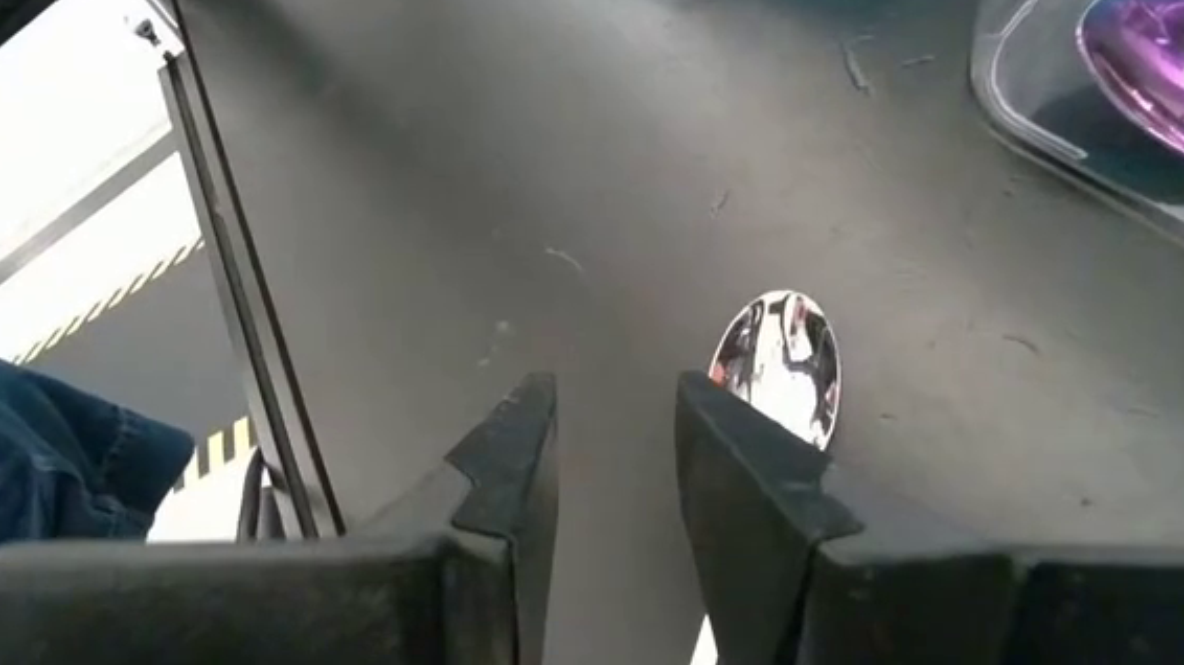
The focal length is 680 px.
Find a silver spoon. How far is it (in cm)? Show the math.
Position in the image: (789, 392)
Edges: (733, 320), (839, 390)
Size in pixels = √((839 - 733)² + (390 - 320)²) = 127 px
Physical size ≈ 3.5 cm
Depth = focal length × physical size / size in pixels = 680 × 3.5 / 127 = 18.7 cm
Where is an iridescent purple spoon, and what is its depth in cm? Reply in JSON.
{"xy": [1151, 34], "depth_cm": 15.7}
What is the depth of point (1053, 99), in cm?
18.3
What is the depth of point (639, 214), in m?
0.226
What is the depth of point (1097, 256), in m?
0.176
